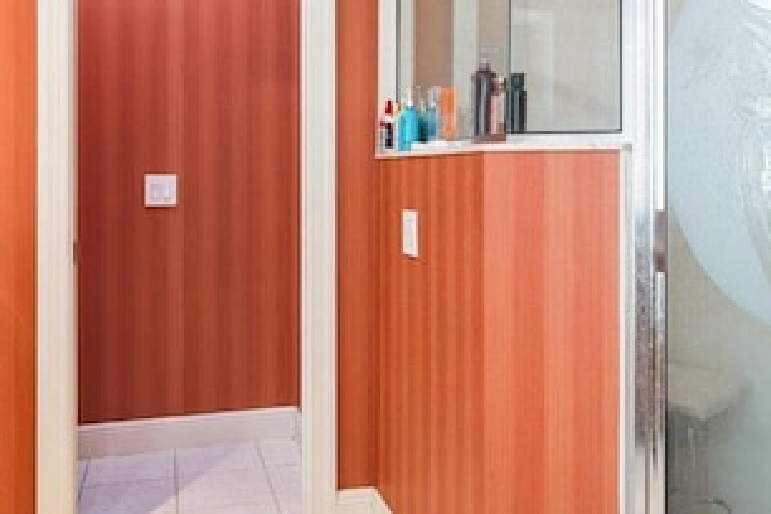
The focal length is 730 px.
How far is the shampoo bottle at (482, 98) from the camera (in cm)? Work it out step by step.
Edge pixels: (485, 57), (477, 140)
True size: about 22.1 cm
Size in pixels = sqrt((485 - 477)^2 + (140 - 57)^2) = 83 px
Depth = focal length * true size / size in pixels = 730 * 22.1 / 83 = 194.4 cm
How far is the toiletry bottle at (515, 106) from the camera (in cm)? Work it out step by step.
Edge pixels: (516, 71), (516, 134)
True size: about 15.8 cm
Size in pixels = 134 - 71 = 63 px
Depth = focal length * true size / size in pixels = 730 * 15.8 / 63 = 183.1 cm
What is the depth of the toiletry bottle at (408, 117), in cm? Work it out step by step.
Edge pixels: (408, 91), (409, 151)
True size: about 18.8 cm
Size in pixels = sqrt((409 - 408)^2 + (151 - 91)^2) = 60 px
Depth = focal length * true size / size in pixels = 730 * 18.8 / 60 = 228.7 cm
